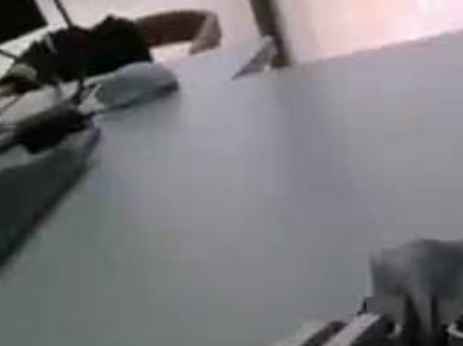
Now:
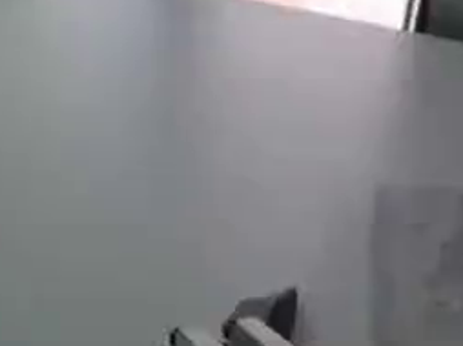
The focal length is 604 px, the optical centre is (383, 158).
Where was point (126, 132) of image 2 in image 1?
[308, 205]
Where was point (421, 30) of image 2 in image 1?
out of view
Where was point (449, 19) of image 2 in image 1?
out of view
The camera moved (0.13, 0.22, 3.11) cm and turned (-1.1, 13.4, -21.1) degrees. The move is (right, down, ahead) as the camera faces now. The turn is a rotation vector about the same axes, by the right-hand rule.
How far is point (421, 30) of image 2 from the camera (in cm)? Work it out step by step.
Match in image 1: out of view, so can't triangulate
Depth by eye ≈ 104.9 cm
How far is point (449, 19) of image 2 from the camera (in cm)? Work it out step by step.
Match in image 1: out of view, so can't triangulate
Depth by eye ≈ 111.8 cm
